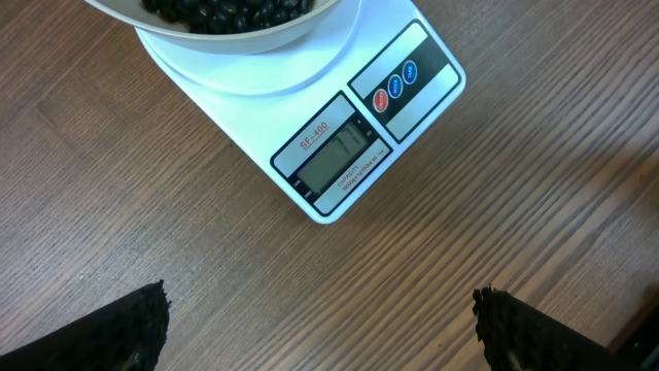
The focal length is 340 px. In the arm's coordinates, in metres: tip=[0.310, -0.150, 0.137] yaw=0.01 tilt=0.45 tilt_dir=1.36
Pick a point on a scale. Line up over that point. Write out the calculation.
Scale: pixel (323, 103)
Where the gripper would land: (307, 228)
Gap right in the image ≈ 0.009 m
Gap up in the image ≈ 0.085 m
Image right, in the arm's axes = (cos(yaw), sin(yaw)) = (cos(0.01), sin(0.01)) = (1.000, 0.010)
Image up, in the arm's axes = (-sin(yaw), cos(yaw)) = (-0.010, 1.000)
Move = gap right × image right + gap up × image up = 0.009 × (1.000, 0.010) + 0.085 × (-0.010, 1.000) = (0.008, 0.085) m
Goal = tip + move = (0.310, -0.150) + (0.008, 0.085) = (0.318, -0.065) m
Length of the move = √(0.008² + 0.085²) = 0.085 m
Lined up to begin with (within 0.02 m)? 0.085 ≥ 0.02, so no
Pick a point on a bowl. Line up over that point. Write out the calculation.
Bowl: pixel (248, 42)
Where the gripper would land: (307, 228)
Gap right in the image ≈ -0.030 m
Gap up in the image ≈ 0.092 m
Image right, in the arm's axes = (cos(yaw), sin(yaw)) = (cos(0.01), sin(0.01)) = (1.000, 0.010)
Image up, in the arm's axes = (-sin(yaw), cos(yaw)) = (-0.010, 1.000)
Move = gap right × image right + gap up × image up = -0.030 × (1.000, 0.010) + 0.092 × (-0.010, 1.000) = (-0.031, 0.092) m
Goal = tip + move = (0.310, -0.150) + (-0.031, 0.092) = (0.279, -0.058) m
Length of the move = √((-0.031)² + 0.092²) = 0.097 m
Lined up to begin with (within 0.02 m)? 0.097 ≥ 0.02, so no
